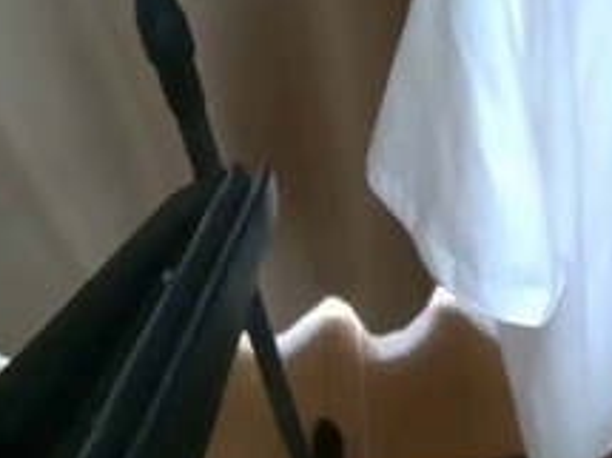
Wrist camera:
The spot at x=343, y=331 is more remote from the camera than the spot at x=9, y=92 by 32 centimeters.
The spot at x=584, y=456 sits 79 centimeters from the camera.
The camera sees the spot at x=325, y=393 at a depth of 145 centimeters.
